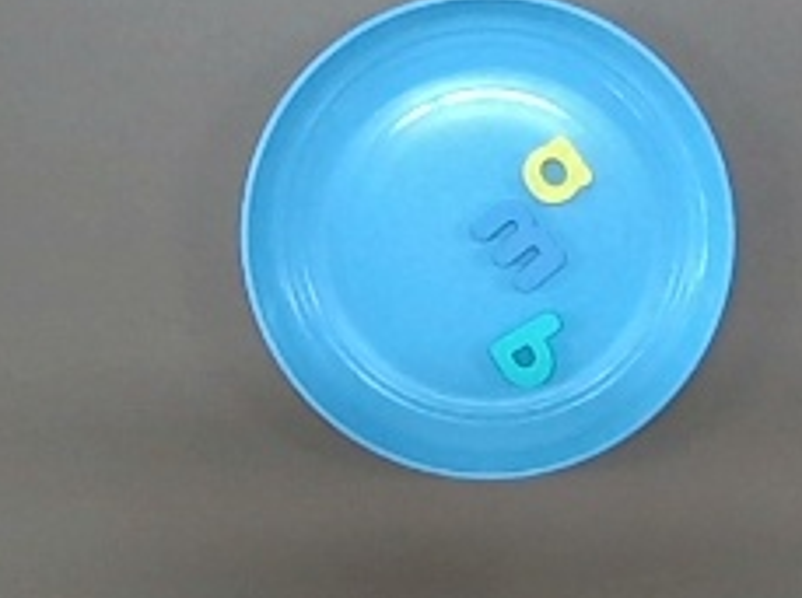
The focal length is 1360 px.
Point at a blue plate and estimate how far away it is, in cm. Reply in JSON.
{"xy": [383, 337], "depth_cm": 56.5}
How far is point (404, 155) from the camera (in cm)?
55.7
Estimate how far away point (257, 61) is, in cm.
56.1
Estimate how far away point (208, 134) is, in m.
0.564
